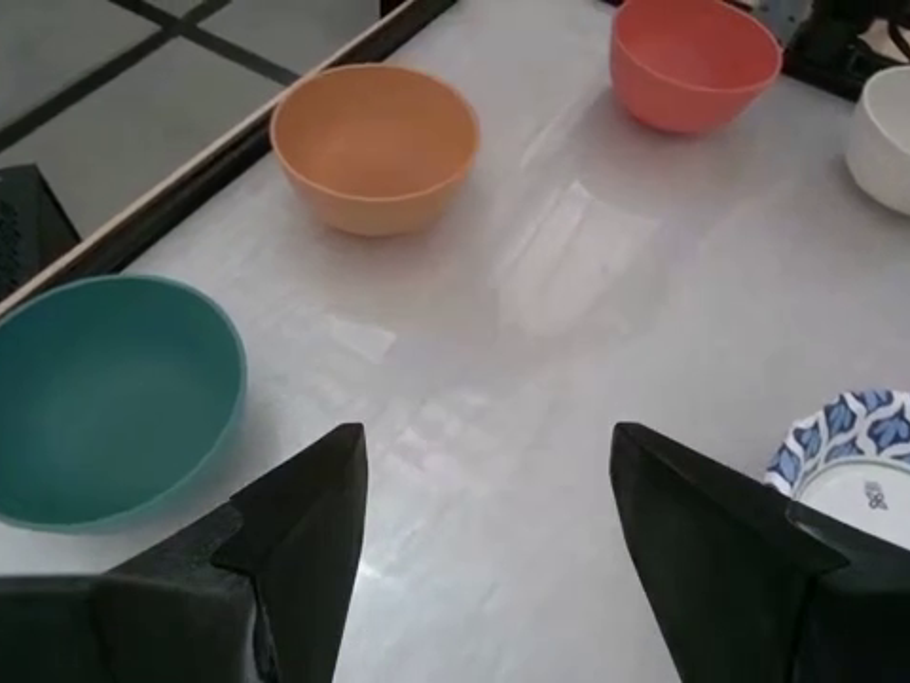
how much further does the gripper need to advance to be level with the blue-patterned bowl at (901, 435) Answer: Only counting the approach direction, the blue-patterned bowl at (901, 435) is forward of the fingertip plane by 253 mm.
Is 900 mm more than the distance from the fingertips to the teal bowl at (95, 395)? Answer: Yes.
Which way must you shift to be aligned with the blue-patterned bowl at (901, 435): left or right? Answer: Relative to my fingers, the blue-patterned bowl at (901, 435) is on my right.
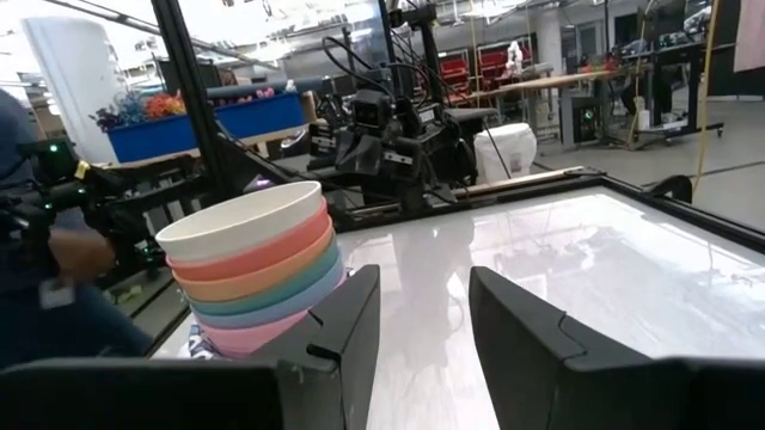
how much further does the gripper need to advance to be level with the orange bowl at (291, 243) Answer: Only counting the approach direction, the orange bowl at (291, 243) is forward of the fingertip plane by 186 mm.
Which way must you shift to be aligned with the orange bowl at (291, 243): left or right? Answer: Relative to my fingers, the orange bowl at (291, 243) is on my left.
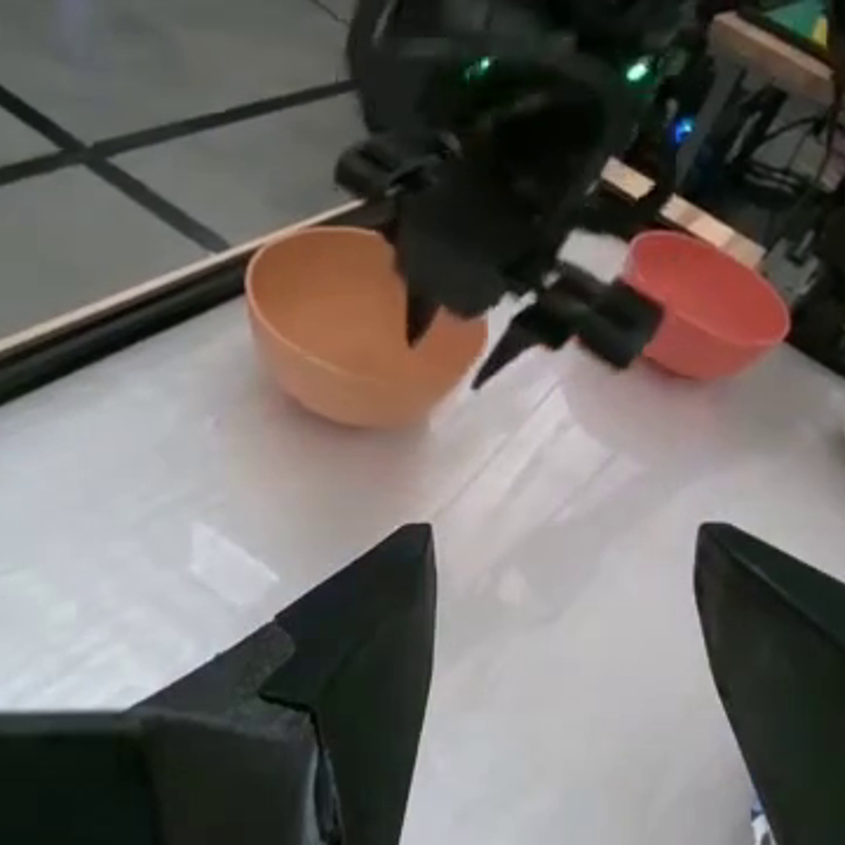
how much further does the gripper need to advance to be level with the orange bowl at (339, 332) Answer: Only counting the approach direction, the orange bowl at (339, 332) is forward of the fingertip plane by 420 mm.
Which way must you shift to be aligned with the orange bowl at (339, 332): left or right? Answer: Relative to my fingers, the orange bowl at (339, 332) is on my left.
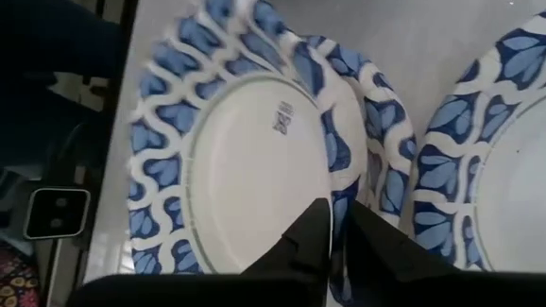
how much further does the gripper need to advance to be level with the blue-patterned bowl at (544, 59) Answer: Only counting the approach direction, the blue-patterned bowl at (544, 59) is forward of the fingertip plane by 46 mm.
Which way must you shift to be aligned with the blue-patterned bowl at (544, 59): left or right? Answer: Relative to my fingers, the blue-patterned bowl at (544, 59) is on my right.
